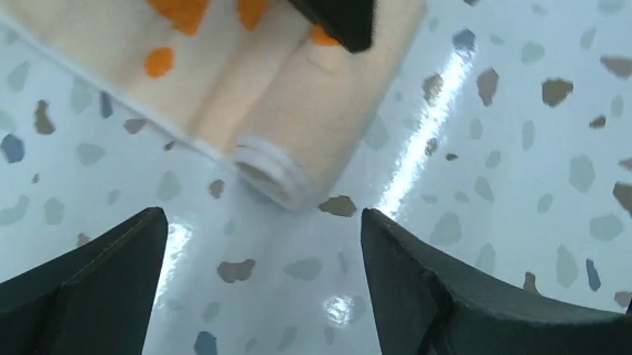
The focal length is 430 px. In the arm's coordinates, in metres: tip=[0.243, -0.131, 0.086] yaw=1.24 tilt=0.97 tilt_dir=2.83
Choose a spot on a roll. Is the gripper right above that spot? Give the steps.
Roll: at (269, 168)
Where the gripper would land: (273, 213)
Offset right in the picture ≈ 0.001 m
Offset up in the picture ≈ 0.019 m
Picture right, in the arm's axes = (cos(yaw), sin(yaw)) = (cos(1.24), sin(1.24)) = (0.325, 0.946)
Picture up, in the arm's axes = (-sin(yaw), cos(yaw)) = (-0.946, 0.325)
Move = offset right × picture right + offset up × picture up = 0.001 × (0.325, 0.946) + 0.019 × (-0.946, 0.325) = (-0.018, 0.007) m
Target = tip + move = (0.243, -0.131) + (-0.018, 0.007) = (0.225, -0.124) m
Length of the move = √((-0.018)² + 0.007²) = 0.019 m
Lined up (within 0.02 m)? 0.019 < 0.02, so yes
